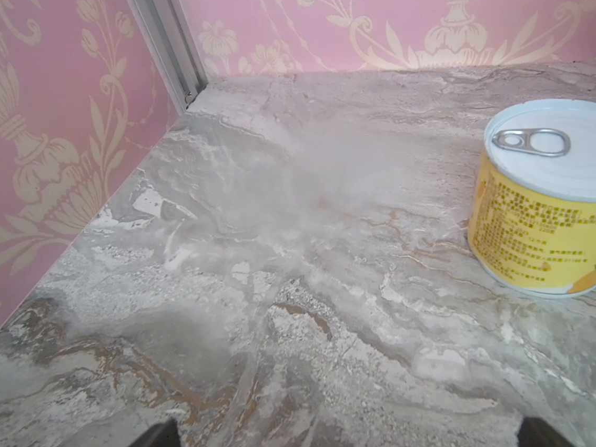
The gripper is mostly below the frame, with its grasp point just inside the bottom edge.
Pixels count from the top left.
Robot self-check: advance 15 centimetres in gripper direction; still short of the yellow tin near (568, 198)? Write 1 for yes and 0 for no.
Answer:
0
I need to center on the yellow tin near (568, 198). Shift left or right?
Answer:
right
